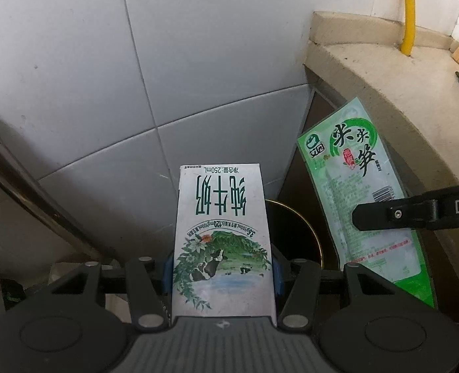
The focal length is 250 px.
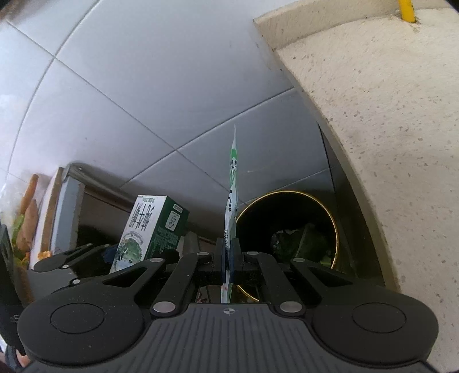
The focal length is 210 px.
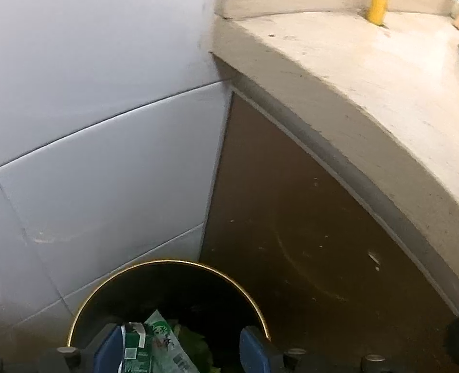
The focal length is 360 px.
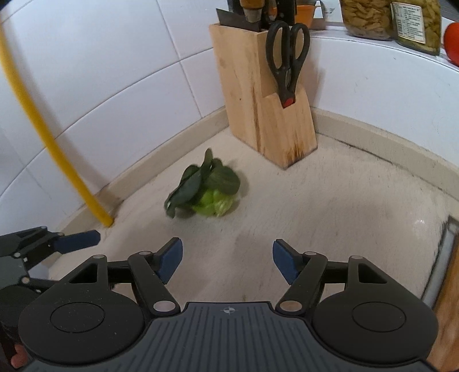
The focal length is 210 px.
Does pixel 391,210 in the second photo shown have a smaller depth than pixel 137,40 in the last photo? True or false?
true
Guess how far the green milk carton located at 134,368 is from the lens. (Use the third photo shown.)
approx. 419 millimeters
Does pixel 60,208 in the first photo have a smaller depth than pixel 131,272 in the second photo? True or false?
false
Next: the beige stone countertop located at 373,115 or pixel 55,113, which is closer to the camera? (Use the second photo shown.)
the beige stone countertop located at 373,115
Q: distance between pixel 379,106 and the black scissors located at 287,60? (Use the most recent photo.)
approx. 153 millimeters
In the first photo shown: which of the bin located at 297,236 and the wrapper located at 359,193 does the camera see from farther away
the bin
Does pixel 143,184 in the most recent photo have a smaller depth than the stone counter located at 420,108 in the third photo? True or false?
false
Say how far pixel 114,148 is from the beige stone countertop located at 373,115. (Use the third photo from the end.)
approx. 350 millimeters
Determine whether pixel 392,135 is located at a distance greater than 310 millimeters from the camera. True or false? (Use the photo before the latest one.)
false
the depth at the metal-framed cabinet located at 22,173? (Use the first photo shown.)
approx. 190 millimeters
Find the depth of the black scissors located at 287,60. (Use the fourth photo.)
approx. 199 millimeters
